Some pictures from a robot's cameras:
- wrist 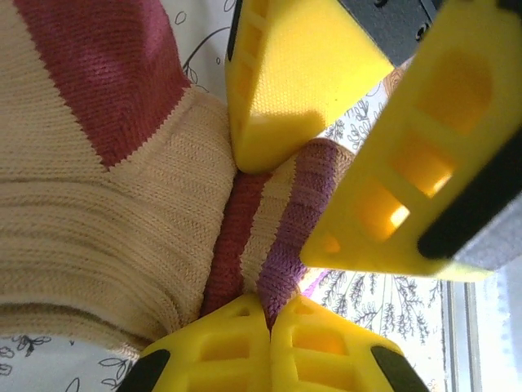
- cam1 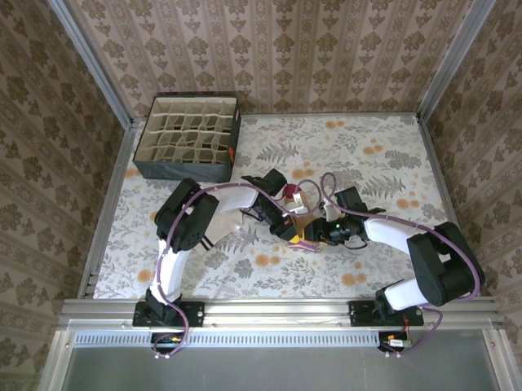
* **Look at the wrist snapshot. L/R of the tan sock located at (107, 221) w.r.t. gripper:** left
